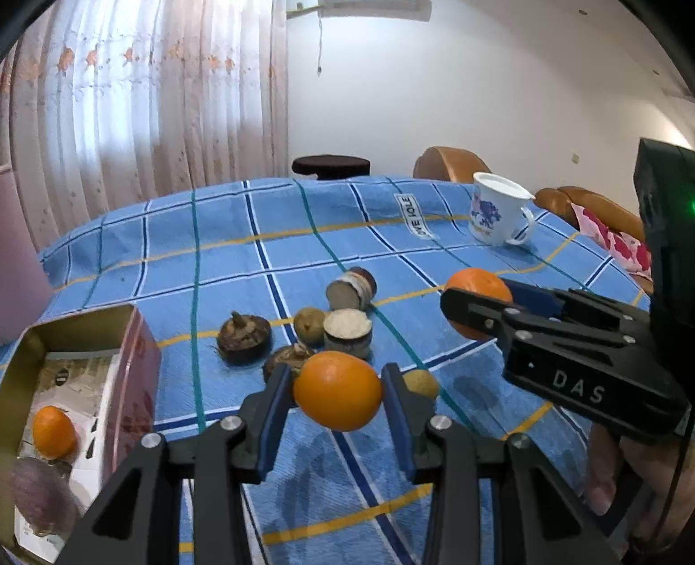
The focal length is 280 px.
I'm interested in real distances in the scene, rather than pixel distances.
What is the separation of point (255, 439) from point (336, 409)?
42mm

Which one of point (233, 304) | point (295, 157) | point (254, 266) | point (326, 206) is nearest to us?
point (233, 304)

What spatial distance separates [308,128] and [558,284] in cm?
244.7

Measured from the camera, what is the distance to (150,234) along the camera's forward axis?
298 mm

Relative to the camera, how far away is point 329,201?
1.227ft

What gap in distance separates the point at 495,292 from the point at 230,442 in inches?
5.95

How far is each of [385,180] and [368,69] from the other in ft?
7.337

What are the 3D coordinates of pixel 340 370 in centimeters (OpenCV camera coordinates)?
(-0.3, 3.5, 10.7)

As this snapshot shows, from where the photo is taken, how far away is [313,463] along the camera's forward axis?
124 mm

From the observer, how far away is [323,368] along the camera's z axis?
0.108 metres

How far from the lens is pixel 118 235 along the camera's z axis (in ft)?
0.921

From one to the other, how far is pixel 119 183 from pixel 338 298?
118.4 cm

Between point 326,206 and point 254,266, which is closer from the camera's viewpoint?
point 254,266

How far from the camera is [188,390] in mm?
152

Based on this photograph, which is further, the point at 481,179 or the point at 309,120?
the point at 309,120

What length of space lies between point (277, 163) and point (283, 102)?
56.6 cm

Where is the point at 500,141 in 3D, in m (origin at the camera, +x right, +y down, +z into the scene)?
(1.441, -1.344, 2.042)

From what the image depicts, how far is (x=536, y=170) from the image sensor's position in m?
2.108

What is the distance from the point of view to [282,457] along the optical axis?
0.125m

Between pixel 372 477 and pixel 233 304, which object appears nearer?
pixel 372 477

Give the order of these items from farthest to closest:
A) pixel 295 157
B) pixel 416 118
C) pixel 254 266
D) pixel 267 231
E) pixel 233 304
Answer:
pixel 295 157 → pixel 416 118 → pixel 267 231 → pixel 254 266 → pixel 233 304

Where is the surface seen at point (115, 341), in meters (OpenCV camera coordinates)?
(-0.193, 0.046, 0.165)

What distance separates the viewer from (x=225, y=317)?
0.217 metres
